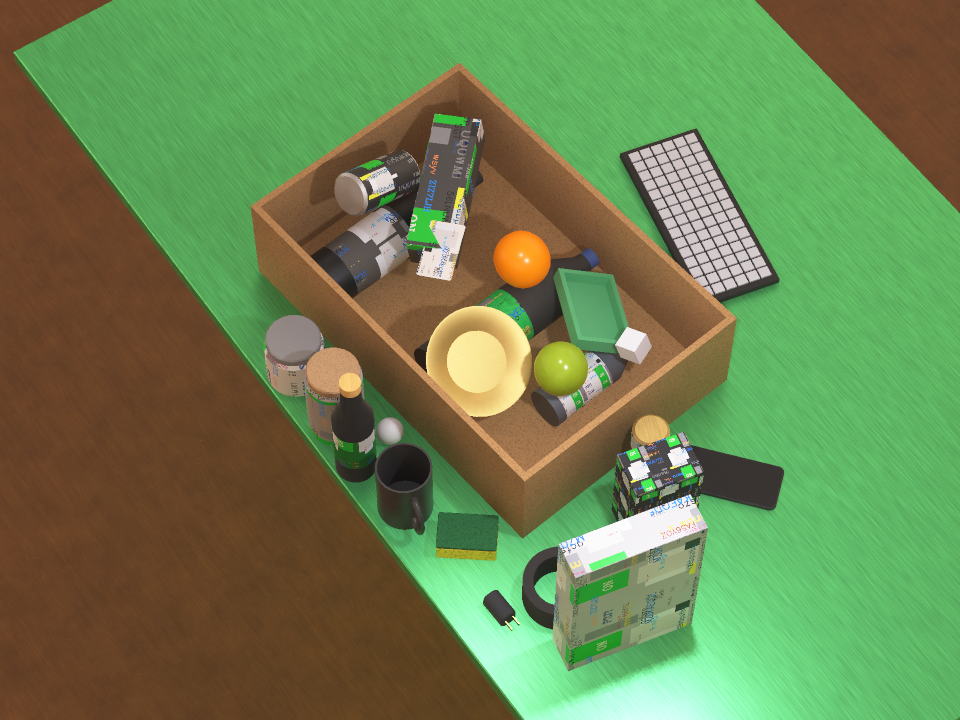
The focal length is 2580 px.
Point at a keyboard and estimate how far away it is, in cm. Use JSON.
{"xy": [699, 215], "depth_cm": 392.0}
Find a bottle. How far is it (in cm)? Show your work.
Position in the image: (353, 432)
Edges: (332, 429), (374, 426)
Apparent size = sqrt((374 - 332)^2 + (429 - 426)^2) = 42 px
Actual size ≈ 6.0 cm
Distance from the camera = focal length * actual size / apparent size = 2580 * 6.0 / 42 = 368.6 cm
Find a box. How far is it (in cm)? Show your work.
Position in the image: (446, 180)
Edges: (419, 184), (472, 196)
Apparent size = sqrt((472 - 419)^2 + (196 - 184)^2) = 54 px
Actual size ≈ 7.9 cm
Distance from the camera = focal length * actual size / apparent size = 2580 * 7.9 / 54 = 377.4 cm
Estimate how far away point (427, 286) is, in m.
3.87
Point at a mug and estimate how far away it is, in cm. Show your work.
Position in the image: (404, 486)
Edges: (404, 443), (404, 529)
Apparent size = 529 - 443 = 86 px
Actual size ≈ 12.5 cm
Distance from the camera = focal length * actual size / apparent size = 2580 * 12.5 / 86 = 375.0 cm
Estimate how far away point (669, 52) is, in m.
4.10
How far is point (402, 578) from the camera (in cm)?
461.8
